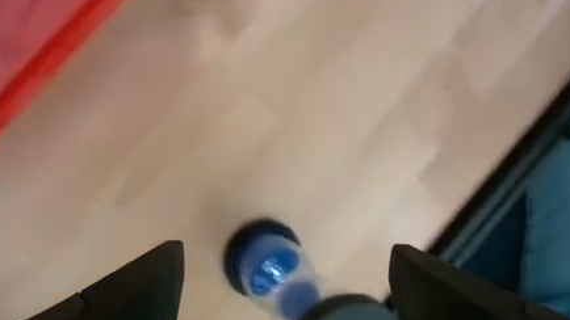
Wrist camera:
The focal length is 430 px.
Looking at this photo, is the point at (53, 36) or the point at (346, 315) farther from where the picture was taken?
The more distant is the point at (53, 36).

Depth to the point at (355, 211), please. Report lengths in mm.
About 264 millimetres.

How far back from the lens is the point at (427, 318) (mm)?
That's 89 millimetres.

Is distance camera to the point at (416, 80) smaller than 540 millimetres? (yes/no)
Yes

